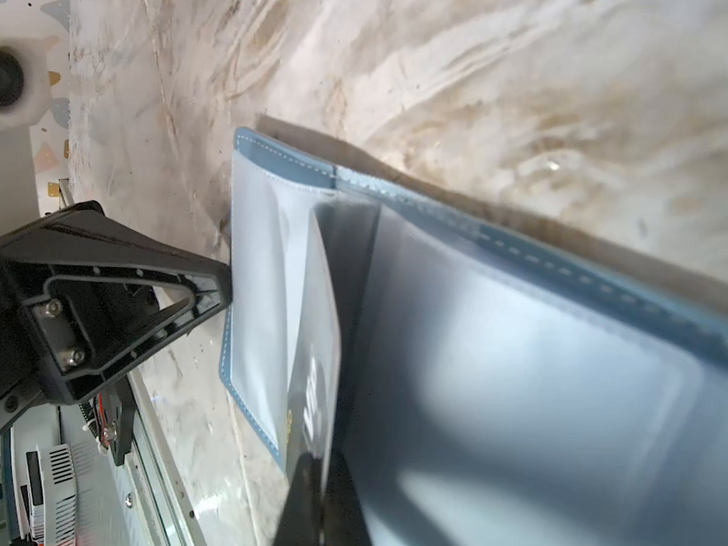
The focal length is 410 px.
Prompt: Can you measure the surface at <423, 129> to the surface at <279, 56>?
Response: Straight line: 2.7in.

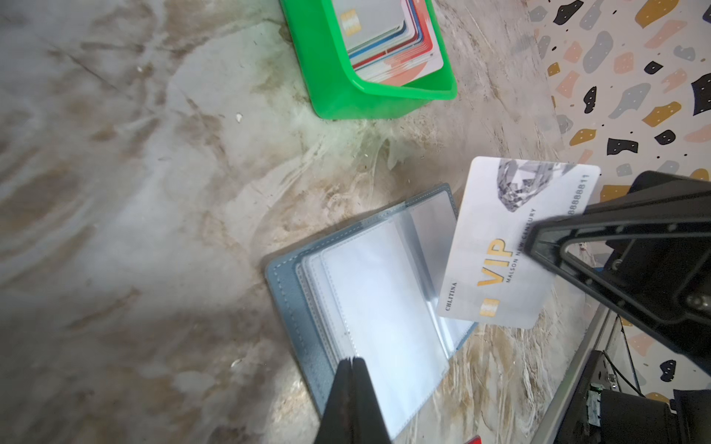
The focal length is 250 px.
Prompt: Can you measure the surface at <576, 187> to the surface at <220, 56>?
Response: Straight line: 6.6in.

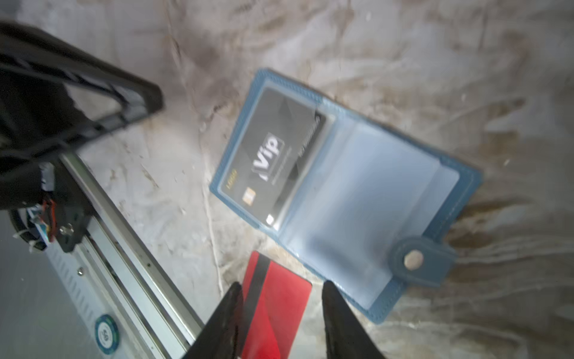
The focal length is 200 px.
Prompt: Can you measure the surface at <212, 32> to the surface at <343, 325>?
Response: Straight line: 8.7in.

